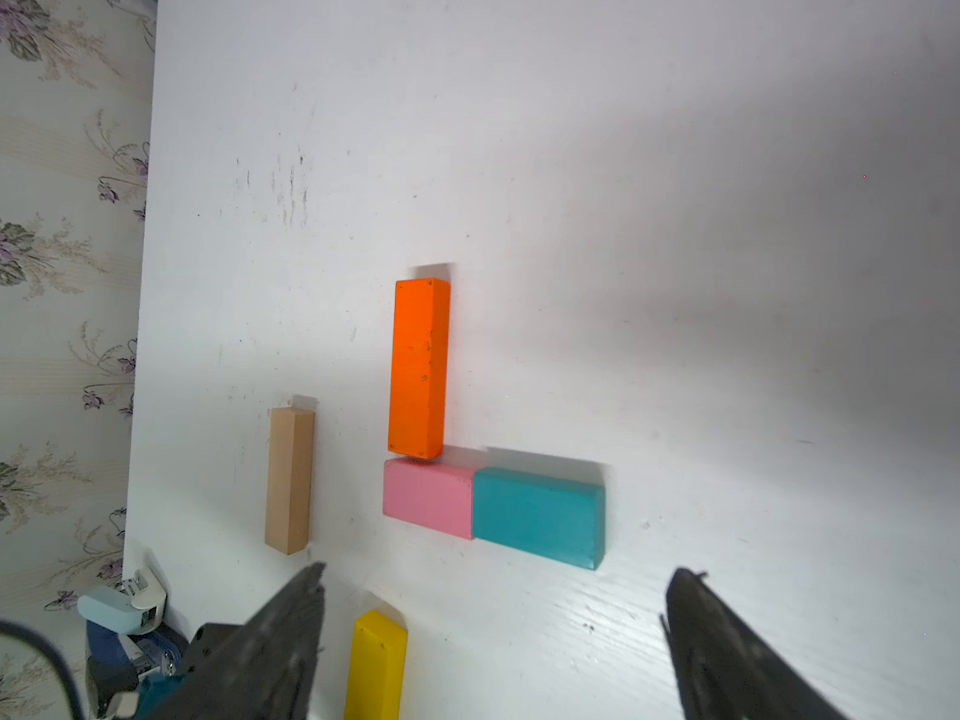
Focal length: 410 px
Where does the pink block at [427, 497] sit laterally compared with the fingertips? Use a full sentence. Laterally, the pink block at [427, 497] lies away from the gripper tips by 3.3 centimeters to the left.
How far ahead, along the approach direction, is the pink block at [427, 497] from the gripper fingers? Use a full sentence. Projected onto the approach axis, the distance from the fingertips to the pink block at [427, 497] comes to 8.8 centimeters.
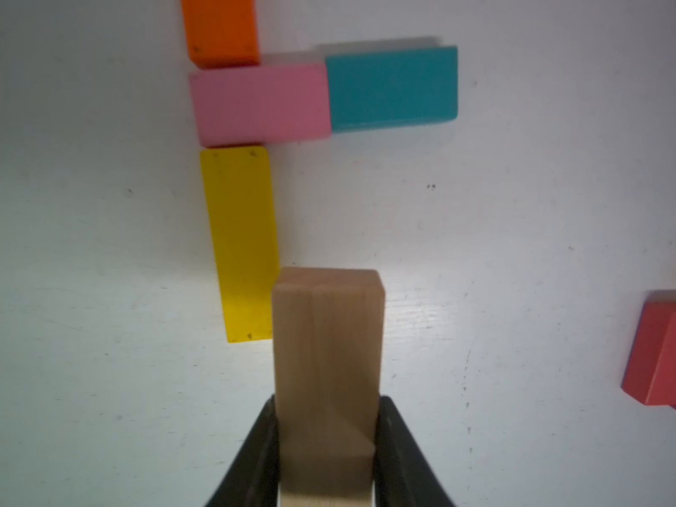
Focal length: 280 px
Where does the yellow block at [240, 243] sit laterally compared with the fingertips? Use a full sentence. Laterally, the yellow block at [240, 243] lies away from the gripper tips by 4.4 centimeters to the left.
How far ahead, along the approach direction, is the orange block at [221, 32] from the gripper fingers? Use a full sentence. Projected onto the approach axis, the distance from the fingertips to the orange block at [221, 32] comes to 8.2 centimeters.
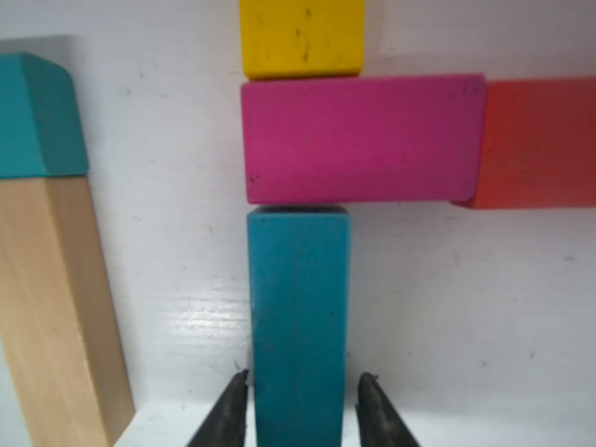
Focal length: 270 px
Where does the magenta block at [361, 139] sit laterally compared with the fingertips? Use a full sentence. Laterally, the magenta block at [361, 139] lies away from the gripper tips by 1.2 centimeters to the right.
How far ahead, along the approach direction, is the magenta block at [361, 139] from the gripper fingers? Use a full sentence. Projected onto the approach axis, the distance from the fingertips to the magenta block at [361, 139] comes to 1.2 centimeters.
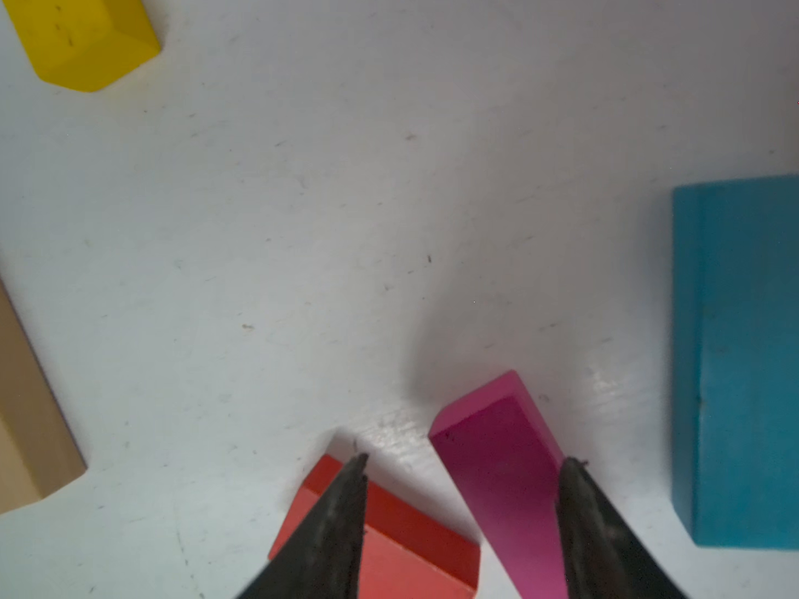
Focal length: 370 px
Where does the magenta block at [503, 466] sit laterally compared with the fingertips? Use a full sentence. Laterally, the magenta block at [503, 466] lies away from the gripper tips by 0.8 centimeters to the right.
